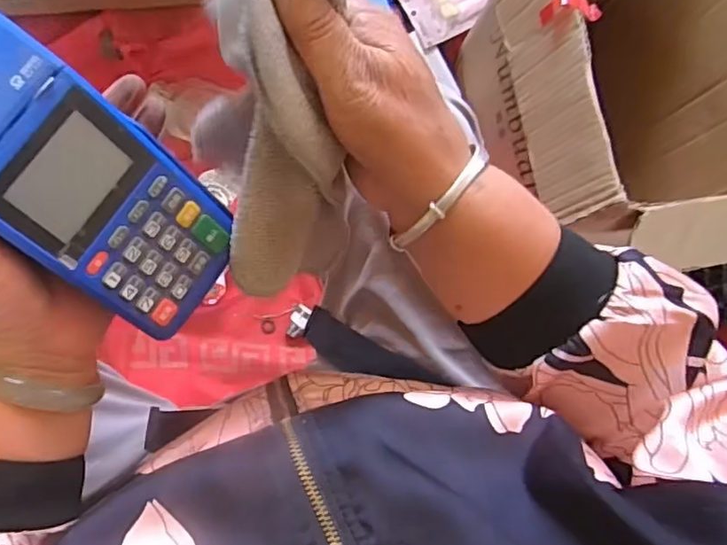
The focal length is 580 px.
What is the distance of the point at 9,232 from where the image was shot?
0.234 metres

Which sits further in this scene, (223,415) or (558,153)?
(558,153)

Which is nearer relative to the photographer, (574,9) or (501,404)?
(501,404)

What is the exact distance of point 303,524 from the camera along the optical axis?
8.67 inches

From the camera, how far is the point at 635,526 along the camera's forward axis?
0.607ft

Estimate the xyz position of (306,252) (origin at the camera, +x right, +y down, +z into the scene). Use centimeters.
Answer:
(-3.5, -1.1, 33.0)

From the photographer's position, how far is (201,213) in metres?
0.289

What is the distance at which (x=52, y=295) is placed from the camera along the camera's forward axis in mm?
270

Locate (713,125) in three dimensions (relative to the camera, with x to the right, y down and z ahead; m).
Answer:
(0.417, -0.174, 0.786)

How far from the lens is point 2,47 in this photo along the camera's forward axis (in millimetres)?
234

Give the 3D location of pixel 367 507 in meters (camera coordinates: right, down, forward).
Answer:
(0.000, 0.090, 0.215)

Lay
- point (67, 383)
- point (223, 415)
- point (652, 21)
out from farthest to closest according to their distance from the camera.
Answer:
point (652, 21), point (223, 415), point (67, 383)

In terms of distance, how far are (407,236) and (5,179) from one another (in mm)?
182

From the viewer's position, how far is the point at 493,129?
0.854 m

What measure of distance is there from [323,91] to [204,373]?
2.034 feet

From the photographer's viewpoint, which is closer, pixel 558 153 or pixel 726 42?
pixel 558 153

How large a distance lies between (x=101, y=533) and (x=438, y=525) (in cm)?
13.8

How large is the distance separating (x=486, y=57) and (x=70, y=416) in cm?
75.2

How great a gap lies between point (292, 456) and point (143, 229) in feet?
0.429

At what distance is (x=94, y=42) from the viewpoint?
851mm

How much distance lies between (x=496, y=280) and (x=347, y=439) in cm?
11.0

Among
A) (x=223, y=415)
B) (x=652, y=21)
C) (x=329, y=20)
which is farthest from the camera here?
(x=652, y=21)

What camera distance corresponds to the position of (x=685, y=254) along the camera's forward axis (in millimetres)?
692
